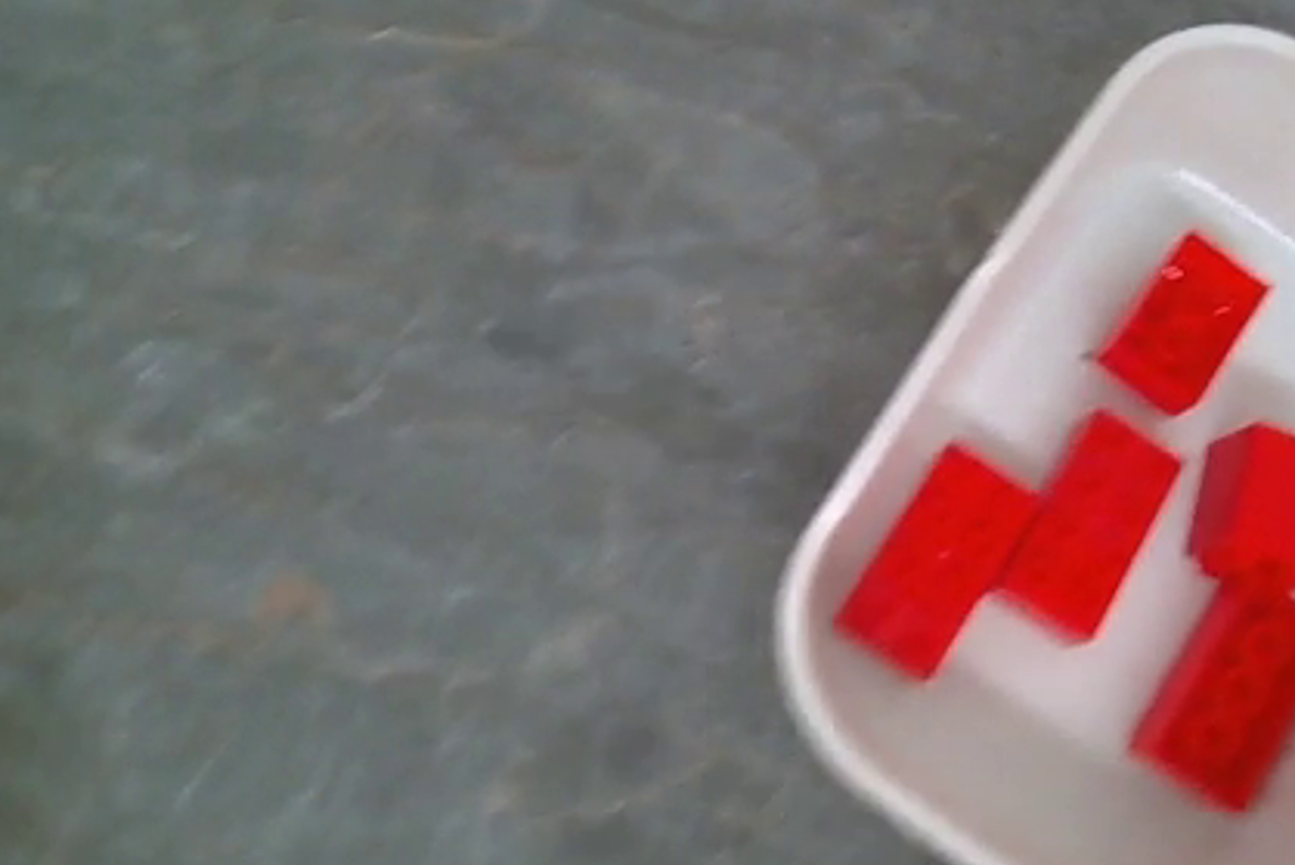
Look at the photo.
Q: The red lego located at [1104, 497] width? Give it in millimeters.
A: 30mm
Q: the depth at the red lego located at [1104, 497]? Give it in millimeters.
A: 355mm
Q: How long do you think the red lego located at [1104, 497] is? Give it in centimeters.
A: 6.3cm
